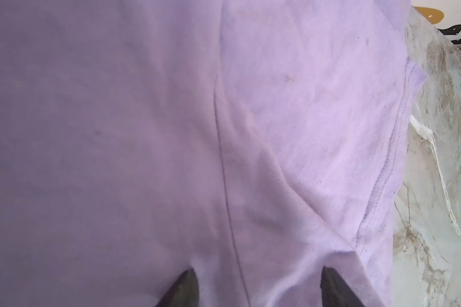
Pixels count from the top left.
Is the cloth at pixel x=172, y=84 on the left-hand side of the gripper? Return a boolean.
True
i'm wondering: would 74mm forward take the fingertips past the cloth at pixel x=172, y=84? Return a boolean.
True
